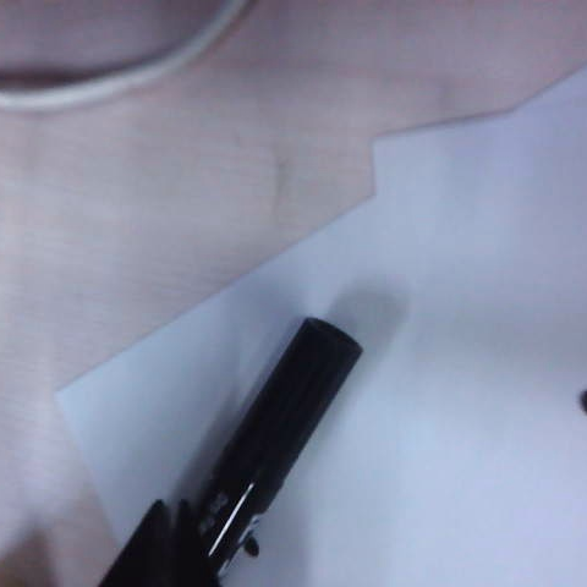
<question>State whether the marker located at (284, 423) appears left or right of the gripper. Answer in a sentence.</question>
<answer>The answer is right.</answer>
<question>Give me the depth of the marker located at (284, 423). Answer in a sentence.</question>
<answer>The camera is 12.6 cm from the marker located at (284, 423).</answer>
